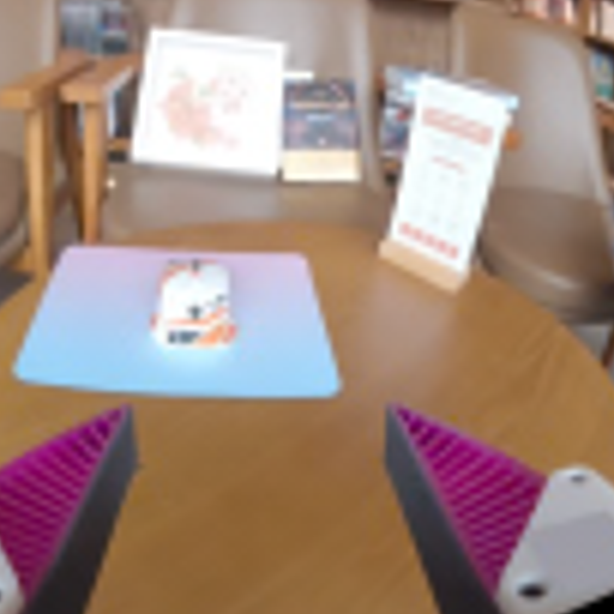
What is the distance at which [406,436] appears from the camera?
14.4cm

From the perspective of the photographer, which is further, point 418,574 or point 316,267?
point 316,267

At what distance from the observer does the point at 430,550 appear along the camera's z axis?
0.113 m

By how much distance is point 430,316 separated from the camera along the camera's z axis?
1.712 ft

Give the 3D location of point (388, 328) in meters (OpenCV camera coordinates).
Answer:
(0.077, 0.021, 0.498)

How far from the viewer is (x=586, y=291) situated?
0.822 metres

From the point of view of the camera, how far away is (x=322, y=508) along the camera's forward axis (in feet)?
1.096

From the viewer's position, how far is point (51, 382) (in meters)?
0.375

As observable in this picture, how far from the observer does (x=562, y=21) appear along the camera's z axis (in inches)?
109.57

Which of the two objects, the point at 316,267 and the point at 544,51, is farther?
the point at 544,51

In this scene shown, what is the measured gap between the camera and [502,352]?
0.489m

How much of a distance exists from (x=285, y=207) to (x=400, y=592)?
0.695 metres

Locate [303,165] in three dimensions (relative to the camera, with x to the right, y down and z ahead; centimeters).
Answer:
(-0.4, -27.0, 98.7)

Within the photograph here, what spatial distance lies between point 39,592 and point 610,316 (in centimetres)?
100.0

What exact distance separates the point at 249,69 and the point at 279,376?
0.763 m

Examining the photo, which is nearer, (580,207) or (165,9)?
(580,207)

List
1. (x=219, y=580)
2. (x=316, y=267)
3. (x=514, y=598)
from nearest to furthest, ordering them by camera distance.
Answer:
(x=514, y=598)
(x=219, y=580)
(x=316, y=267)

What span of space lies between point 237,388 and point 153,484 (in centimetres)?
10.8

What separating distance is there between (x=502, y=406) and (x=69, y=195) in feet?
3.651

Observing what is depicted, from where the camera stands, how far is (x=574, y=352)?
1.638 feet

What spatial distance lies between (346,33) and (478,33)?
0.324 metres

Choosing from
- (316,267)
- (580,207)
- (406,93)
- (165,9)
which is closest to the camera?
(316,267)

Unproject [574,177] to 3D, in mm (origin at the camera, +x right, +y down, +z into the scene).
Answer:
(673, -292, 1163)
